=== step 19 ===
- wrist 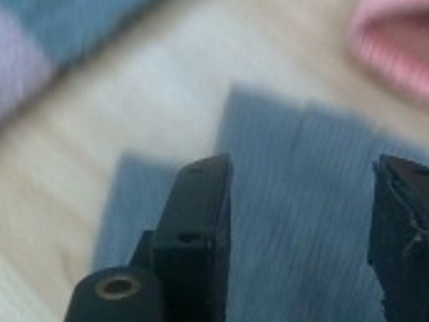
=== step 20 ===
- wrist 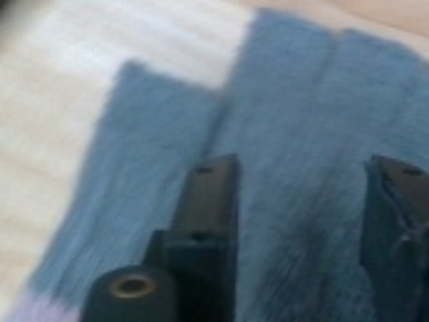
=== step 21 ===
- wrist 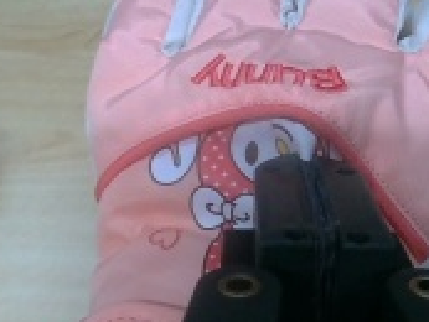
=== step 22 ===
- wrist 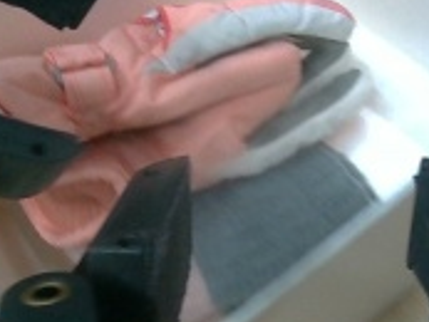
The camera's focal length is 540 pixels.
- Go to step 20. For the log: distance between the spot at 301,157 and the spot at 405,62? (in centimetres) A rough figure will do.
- About 4 cm.
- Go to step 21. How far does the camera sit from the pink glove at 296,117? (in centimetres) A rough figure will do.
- Maybe 14 cm.
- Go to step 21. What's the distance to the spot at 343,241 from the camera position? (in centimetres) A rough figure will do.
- Estimated at 8 cm.
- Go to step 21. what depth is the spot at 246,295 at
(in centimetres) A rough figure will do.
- Looks like 7 cm.
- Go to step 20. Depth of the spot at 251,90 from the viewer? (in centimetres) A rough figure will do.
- It's 15 cm away.
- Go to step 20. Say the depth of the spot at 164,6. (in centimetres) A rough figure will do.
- That's 17 cm.
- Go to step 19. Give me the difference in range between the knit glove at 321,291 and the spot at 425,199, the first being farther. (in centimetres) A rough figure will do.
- by 7 cm
